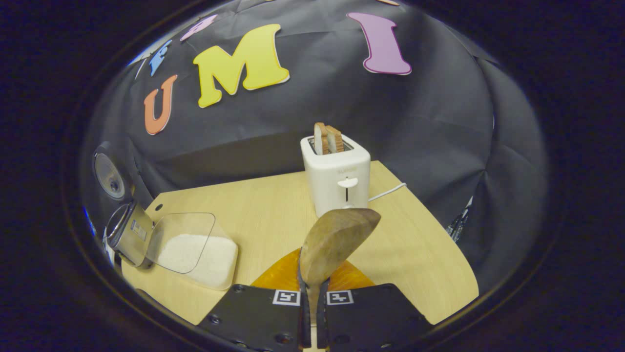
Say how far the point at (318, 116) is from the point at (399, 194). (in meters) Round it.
I'd say 0.33 meters.

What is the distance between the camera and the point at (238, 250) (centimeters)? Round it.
Its depth is about 29 centimeters.

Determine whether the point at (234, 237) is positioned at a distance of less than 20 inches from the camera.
Yes

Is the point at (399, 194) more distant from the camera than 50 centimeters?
No

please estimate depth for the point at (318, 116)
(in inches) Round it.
I'd say 16 inches.

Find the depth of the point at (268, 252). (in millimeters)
Close to 292 millimeters.

